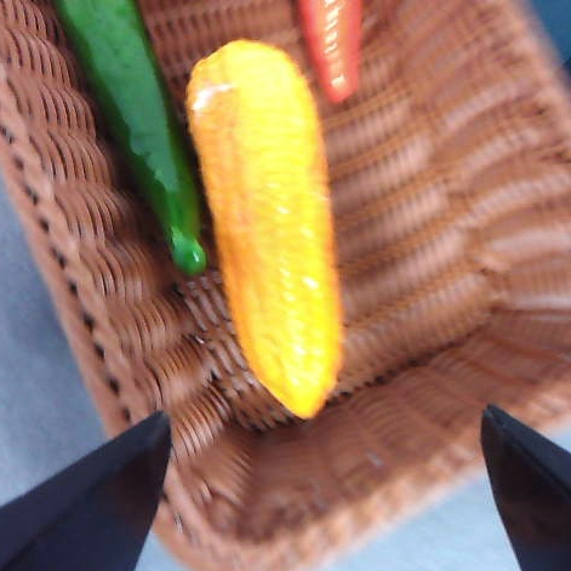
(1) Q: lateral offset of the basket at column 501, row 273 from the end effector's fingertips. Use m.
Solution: Right: 0.076 m
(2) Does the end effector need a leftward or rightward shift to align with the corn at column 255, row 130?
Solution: Left
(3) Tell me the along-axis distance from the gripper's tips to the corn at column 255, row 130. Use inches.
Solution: 3.8 in
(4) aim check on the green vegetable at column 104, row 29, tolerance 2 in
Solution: No
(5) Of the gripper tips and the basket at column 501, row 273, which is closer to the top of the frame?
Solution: The basket at column 501, row 273
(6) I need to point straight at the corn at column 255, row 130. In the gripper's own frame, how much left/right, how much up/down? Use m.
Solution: Left: 0.027 m, then up: 0.056 m
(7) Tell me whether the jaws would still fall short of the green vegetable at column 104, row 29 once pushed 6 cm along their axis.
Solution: Yes
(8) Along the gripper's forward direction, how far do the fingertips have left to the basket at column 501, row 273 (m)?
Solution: 0.127 m
